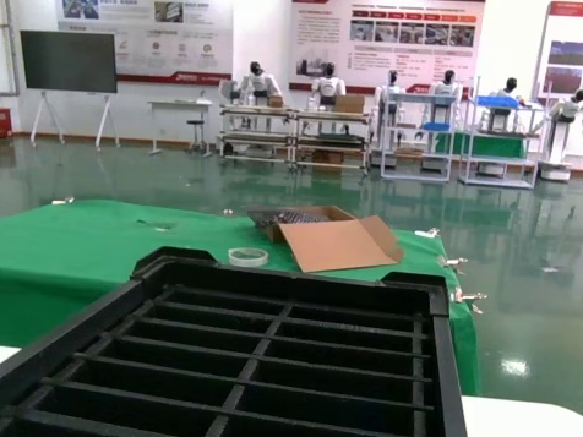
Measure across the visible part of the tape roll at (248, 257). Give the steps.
Real span ≈ 8.7 cm
Opposite edges: (228, 257), (267, 257)
Apparent span = 267 − 228 = 39 px
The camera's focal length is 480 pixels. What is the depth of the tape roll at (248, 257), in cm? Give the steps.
Depth = focal length × real span / apparent span = 480 × 8.7 / 39 = 107.1 cm
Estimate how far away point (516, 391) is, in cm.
204.1
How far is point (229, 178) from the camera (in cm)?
564.0
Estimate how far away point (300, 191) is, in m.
5.054
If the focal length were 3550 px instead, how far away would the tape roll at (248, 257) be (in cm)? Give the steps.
Depth = focal length × real span / apparent span = 3550 × 8.7 / 39 = 791.9 cm
